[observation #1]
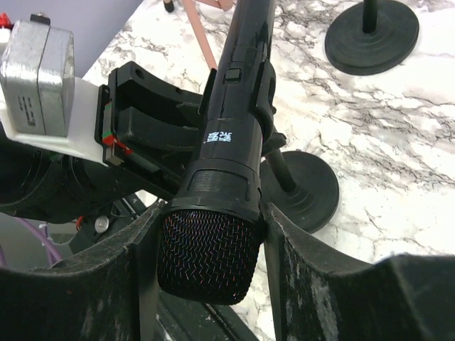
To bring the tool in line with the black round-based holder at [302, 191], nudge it right.
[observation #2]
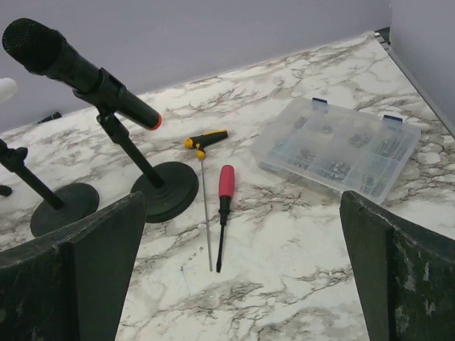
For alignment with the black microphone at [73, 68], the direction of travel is left.
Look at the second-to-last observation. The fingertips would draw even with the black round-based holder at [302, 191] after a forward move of 12 cm.
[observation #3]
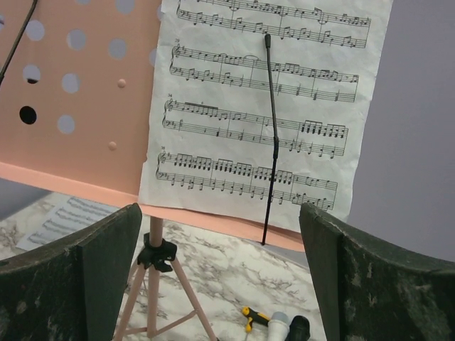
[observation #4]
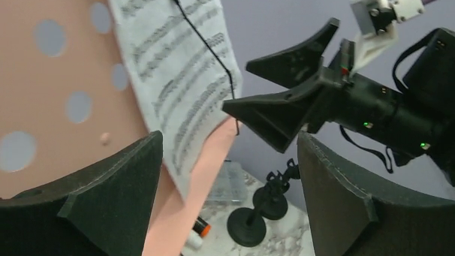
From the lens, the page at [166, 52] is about 27 cm away.
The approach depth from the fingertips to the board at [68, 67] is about 4 cm.
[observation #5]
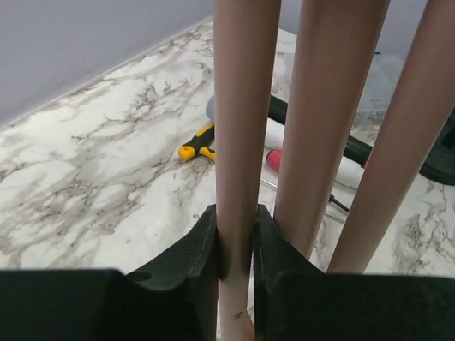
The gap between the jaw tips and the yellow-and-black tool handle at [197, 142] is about 29 cm.
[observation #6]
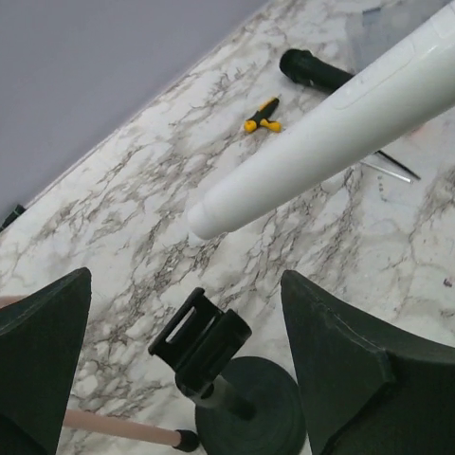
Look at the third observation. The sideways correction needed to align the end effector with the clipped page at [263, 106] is 4 cm to the right.
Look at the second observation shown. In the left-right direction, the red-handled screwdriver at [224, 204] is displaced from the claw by 3 cm to the left.
